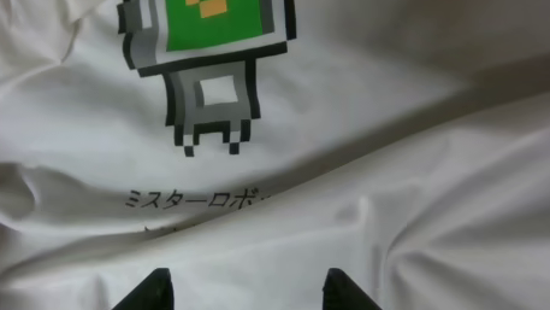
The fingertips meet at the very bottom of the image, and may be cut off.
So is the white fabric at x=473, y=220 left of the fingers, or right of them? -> right
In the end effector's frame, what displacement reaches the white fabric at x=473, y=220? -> 102 mm right, then 29 mm down, then 78 mm forward
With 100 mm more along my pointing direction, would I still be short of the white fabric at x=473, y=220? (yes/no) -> no
